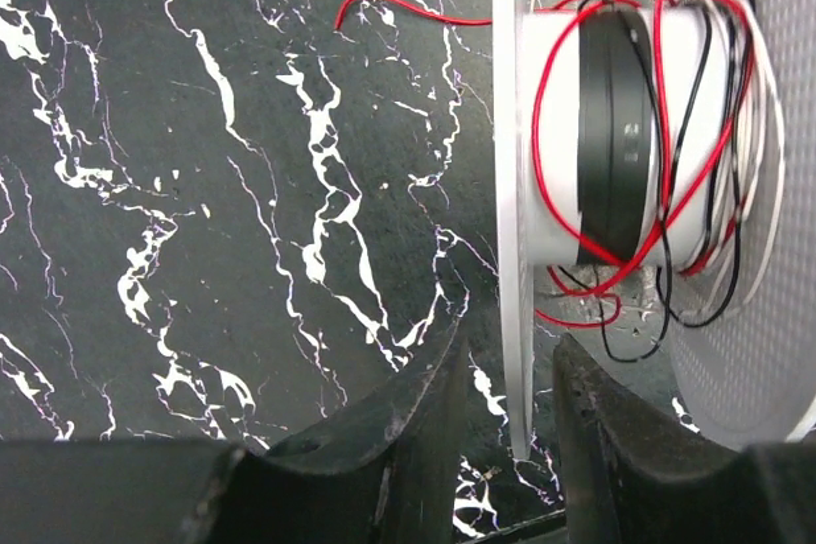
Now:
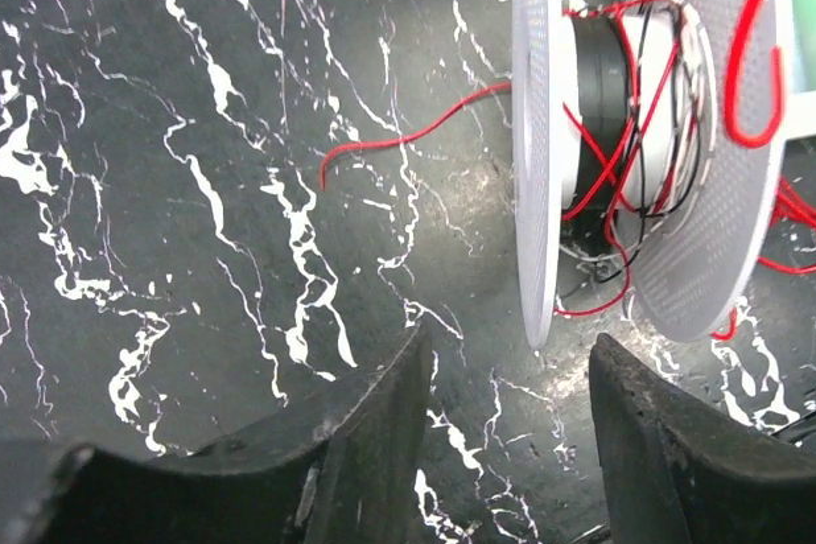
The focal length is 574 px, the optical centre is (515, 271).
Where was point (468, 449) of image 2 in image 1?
[493, 395]
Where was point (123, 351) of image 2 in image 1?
[130, 250]
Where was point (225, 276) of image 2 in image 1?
[236, 178]
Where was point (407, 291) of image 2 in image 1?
[440, 215]
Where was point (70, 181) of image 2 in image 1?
[62, 49]
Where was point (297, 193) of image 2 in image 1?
[319, 86]
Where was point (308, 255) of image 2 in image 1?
[329, 162]
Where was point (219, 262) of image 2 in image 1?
[230, 161]
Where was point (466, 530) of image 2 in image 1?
[484, 474]
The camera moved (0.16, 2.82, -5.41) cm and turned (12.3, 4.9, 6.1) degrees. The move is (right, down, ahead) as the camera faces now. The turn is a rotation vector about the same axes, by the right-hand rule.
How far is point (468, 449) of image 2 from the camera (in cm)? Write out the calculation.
In image 1: (493, 395)
Lens distortion: small
Without the rotation = (493, 395) rotated by (-12.3, -4.9, -6.1) degrees = (461, 538)
Disparity in y = 538 − 449 = 89 px
Pixels from centre = 538 − 271 = 267 px
Depth = (focal length × move down − pixels from centre × move ahead) ÷ disparity = (574 × 2.82 − 267 × (-5.41)) ÷ 89 = (1618.68 − (-1444.47)) ÷ 89 = 3063.15 ÷ 89 = 34.4 cm
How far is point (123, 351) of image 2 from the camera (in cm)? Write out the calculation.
In image 1: (130, 250)
Lens distortion: small
Without the rotation = (130, 250) rotated by (-12.3, -4.9, -6.1) degrees = (50, 425)
Disparity in y = 425 − 351 = 74 px
Pixels from centre = 425 − 271 = 154 px
Depth = (focal length × move down − pixels from centre × move ahead) ÷ disparity = (574 × 2.82 − 154 × (-5.41)) ÷ 74 = (1618.68 − (-833.14)) ÷ 74 = 2451.82 ÷ 74 = 33.1 cm
